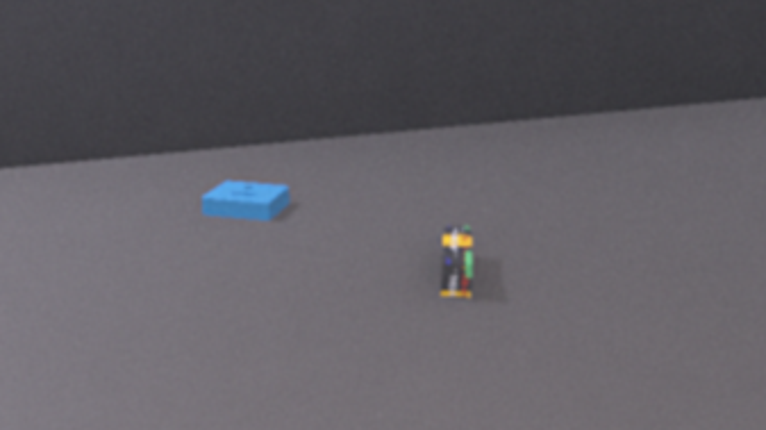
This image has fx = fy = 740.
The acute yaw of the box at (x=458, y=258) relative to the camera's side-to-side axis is 84 deg.
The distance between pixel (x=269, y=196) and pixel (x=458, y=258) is 21.9 cm.
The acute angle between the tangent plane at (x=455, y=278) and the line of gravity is 0 deg.
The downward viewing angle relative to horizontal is 19 deg.
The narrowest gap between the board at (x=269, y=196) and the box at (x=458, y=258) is 16.4 cm.
